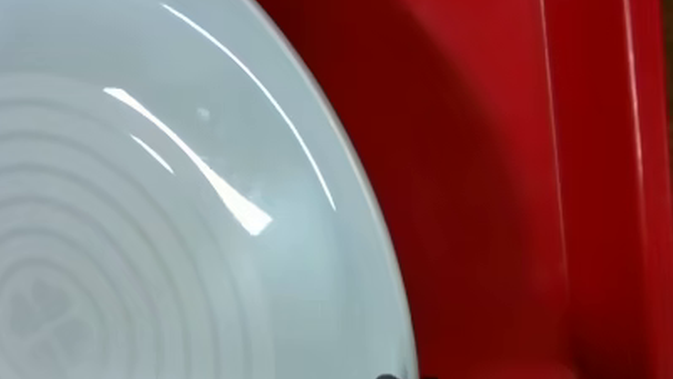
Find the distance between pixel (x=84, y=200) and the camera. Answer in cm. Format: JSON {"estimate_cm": 12.5}
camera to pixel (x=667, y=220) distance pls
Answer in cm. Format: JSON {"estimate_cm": 7.9}
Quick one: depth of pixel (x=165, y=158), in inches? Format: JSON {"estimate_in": 4.6}
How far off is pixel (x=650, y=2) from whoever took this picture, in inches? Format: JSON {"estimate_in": 3.0}
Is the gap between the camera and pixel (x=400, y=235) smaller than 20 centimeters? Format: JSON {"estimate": true}
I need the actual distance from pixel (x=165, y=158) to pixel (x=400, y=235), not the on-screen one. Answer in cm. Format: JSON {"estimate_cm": 5.1}
